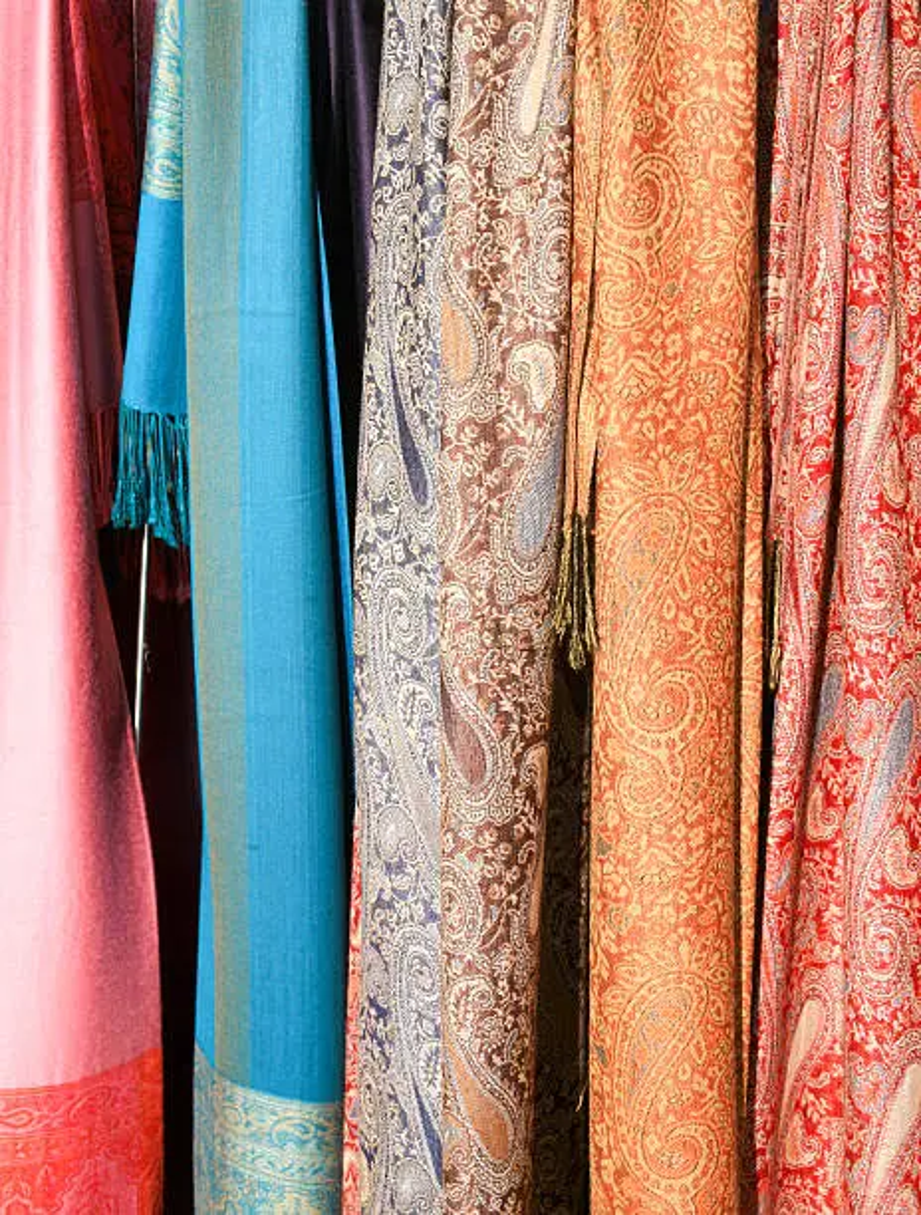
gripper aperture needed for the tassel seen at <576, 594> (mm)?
Approx. 22 mm.
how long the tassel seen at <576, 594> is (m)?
Approx. 0.095 m.
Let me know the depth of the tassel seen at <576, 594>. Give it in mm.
Approx. 1218 mm.
